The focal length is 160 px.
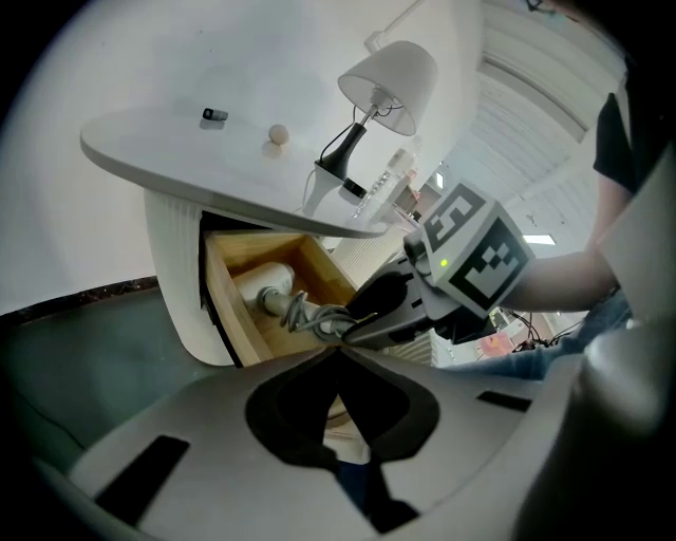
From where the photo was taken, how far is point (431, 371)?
0.062 metres

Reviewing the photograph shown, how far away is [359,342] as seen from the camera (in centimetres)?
14.5

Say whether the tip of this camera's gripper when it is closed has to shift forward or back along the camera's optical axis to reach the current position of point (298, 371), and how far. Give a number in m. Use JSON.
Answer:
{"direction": "back", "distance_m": 0.039}

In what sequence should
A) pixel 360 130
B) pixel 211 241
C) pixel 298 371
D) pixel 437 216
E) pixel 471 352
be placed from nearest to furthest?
1. pixel 298 371
2. pixel 437 216
3. pixel 211 241
4. pixel 360 130
5. pixel 471 352

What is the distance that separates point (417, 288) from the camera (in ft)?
0.448

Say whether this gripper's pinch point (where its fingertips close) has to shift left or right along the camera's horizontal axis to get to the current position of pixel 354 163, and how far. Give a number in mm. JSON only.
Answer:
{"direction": "right", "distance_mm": 107}

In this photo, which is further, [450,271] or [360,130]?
[360,130]

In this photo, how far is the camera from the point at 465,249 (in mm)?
79

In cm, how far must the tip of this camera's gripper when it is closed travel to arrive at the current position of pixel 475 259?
10.2

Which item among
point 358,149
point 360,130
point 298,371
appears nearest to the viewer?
point 298,371

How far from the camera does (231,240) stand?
22.0cm

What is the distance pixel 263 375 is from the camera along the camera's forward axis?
0.208ft

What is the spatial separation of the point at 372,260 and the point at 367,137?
0.706 m

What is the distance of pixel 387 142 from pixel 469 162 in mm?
3085

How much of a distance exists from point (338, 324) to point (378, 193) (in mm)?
395

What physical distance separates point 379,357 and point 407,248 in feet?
0.350

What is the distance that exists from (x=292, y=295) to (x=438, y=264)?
0.301 m

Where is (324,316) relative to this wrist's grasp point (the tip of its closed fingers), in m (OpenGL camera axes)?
(-0.020, -0.003, -0.075)

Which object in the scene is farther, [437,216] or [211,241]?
[211,241]

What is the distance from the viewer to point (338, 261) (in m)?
0.873

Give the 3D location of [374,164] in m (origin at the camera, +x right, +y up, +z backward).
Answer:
(0.270, 0.723, -0.965)

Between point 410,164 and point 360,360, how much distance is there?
19.14 inches

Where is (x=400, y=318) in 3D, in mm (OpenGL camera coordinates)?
(56, -42, -128)

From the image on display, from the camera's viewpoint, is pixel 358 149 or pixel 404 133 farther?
pixel 358 149

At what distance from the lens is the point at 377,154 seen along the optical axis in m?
0.904

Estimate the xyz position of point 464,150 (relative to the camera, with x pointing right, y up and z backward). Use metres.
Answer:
(2.470, 2.277, -2.122)

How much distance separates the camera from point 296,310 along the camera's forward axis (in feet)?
0.640
